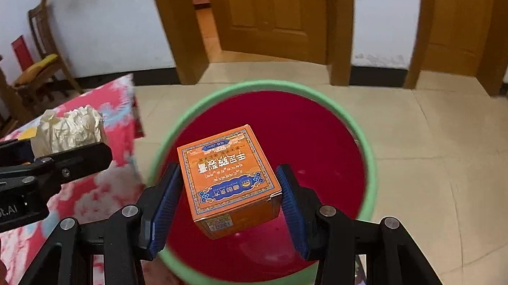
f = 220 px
If the image were rotated 180 degrees, which side would the bin located at (370, 163) be on, right or left?
[A] right
[B] left
B
Is the floral cloth located at (103, 188) most distant from the right or left edge of the photo?
[A] right
[B] left
A
Pushing the tissue paper located at (70, 130) from its left side in the image, would it travel toward the middle or the edge of the photo?
[A] the middle
[B] the edge
A
